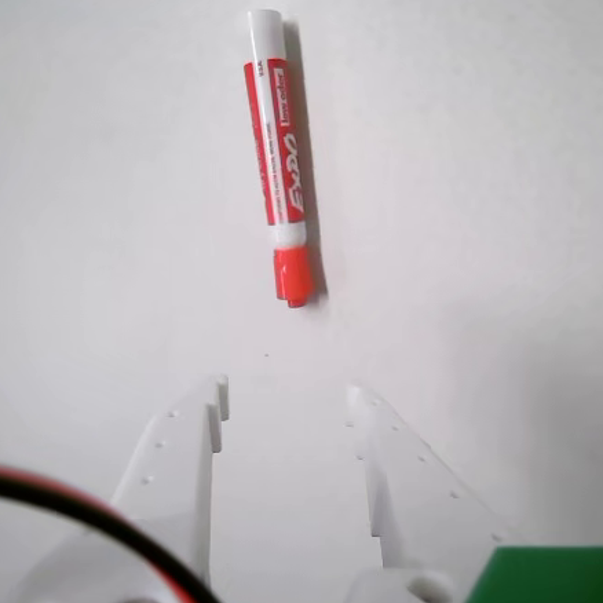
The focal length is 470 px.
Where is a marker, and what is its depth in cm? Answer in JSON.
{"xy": [267, 75], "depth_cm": 18.8}
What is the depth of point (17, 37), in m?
0.24
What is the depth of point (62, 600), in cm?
6.4
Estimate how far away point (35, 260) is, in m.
0.29
